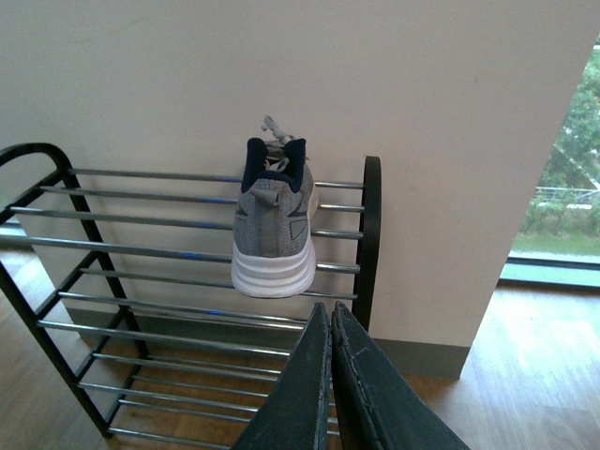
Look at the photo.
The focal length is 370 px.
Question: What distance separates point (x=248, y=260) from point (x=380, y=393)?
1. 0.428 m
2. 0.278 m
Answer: 2

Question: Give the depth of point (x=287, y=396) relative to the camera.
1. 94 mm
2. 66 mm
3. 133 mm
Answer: 2

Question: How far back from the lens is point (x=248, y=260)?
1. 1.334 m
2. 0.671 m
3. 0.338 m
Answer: 3

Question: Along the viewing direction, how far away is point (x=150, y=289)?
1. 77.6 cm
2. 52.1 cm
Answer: 1

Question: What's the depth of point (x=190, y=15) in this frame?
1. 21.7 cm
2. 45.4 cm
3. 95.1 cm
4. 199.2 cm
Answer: 2

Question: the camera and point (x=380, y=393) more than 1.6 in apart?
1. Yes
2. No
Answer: 1

